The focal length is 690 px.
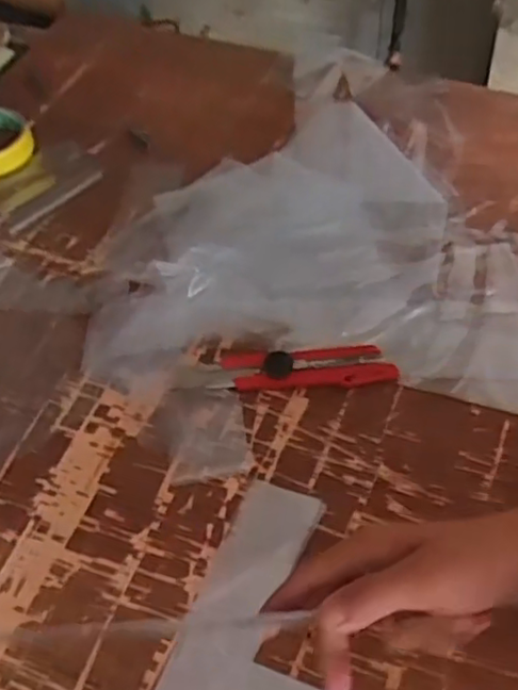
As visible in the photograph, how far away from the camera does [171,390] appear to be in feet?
1.773

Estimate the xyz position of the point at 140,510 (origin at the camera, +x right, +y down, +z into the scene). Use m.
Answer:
(-0.085, 0.119, 0.491)

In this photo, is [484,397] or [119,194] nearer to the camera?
[484,397]

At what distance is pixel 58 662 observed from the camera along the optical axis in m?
0.431

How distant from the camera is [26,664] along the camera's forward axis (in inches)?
17.04

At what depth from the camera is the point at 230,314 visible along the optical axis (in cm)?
57.4

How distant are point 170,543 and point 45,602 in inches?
3.53

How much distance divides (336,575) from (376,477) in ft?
0.500

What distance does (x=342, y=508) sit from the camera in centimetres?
47.2

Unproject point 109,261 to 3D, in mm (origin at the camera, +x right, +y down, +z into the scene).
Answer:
(-131, -71, 637)

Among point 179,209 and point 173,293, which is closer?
point 173,293

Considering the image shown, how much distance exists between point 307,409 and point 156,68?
47.5 cm

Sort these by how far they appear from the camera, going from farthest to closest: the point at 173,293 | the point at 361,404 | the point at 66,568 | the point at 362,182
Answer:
the point at 362,182 → the point at 173,293 → the point at 361,404 → the point at 66,568

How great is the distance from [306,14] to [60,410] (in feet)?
3.411

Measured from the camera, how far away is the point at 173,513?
19.05 inches

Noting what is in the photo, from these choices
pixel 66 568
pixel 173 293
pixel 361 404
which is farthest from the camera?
pixel 173 293

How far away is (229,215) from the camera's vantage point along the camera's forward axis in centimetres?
64.0

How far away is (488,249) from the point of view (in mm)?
603

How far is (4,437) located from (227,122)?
1.411 feet

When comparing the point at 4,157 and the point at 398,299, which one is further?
the point at 4,157

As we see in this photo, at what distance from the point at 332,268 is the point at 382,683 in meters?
0.337

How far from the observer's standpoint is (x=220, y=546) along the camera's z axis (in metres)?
0.465

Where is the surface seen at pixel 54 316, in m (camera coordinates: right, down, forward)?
(-0.171, -0.021, 0.607)
